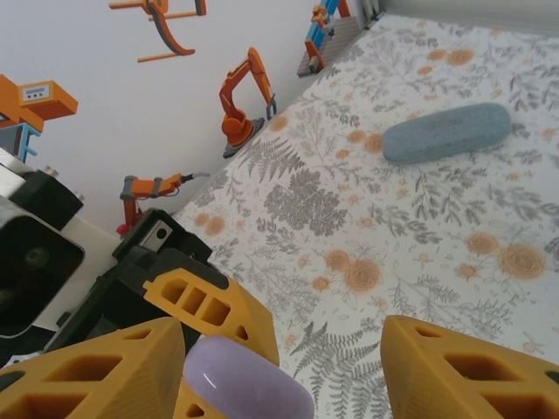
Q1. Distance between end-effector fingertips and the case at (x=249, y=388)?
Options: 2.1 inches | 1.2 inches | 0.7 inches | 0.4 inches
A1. 1.2 inches

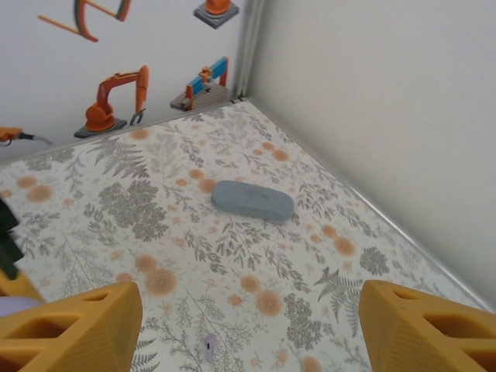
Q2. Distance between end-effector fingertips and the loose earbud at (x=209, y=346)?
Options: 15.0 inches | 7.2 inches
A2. 15.0 inches

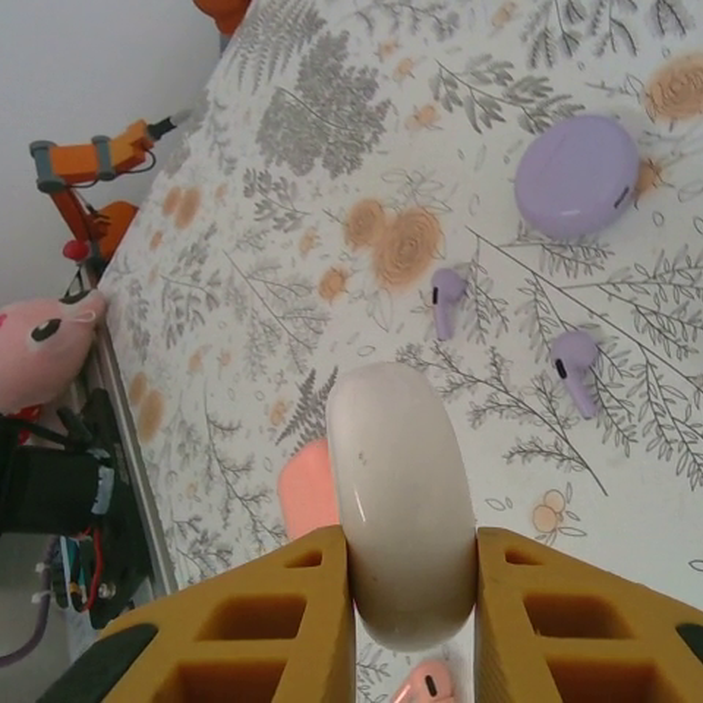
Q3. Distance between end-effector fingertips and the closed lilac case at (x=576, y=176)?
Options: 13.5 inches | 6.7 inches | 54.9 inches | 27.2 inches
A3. 6.7 inches

